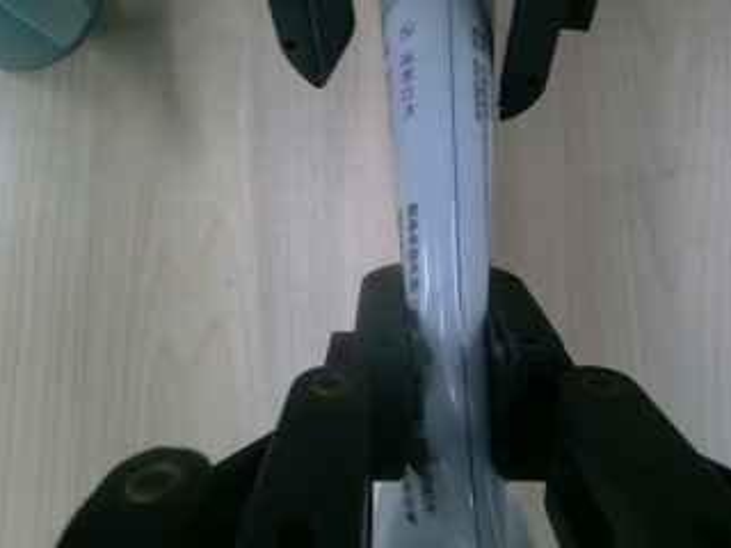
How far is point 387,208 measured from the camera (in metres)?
0.186

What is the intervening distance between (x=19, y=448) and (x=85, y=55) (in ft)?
0.518

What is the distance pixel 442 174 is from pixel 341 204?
11.7 cm

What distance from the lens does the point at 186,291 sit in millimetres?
193

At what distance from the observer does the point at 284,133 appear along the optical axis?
7.59 inches

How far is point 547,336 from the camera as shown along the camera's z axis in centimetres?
7.0

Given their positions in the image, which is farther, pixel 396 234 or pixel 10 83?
pixel 10 83

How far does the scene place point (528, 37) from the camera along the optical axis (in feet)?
0.286

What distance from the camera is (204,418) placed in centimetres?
18.9

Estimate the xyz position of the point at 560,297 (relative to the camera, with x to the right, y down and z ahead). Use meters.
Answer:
(0.070, 0.009, 0.175)

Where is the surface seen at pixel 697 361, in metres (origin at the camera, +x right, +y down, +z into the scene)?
(0.116, 0.031, 0.166)

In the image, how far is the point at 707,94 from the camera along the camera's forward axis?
0.172 m

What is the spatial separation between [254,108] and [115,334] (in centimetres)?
10.3

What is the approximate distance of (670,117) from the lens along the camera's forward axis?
0.174 meters

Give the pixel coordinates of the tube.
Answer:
[437, 172]

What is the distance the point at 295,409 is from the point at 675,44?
0.195 m
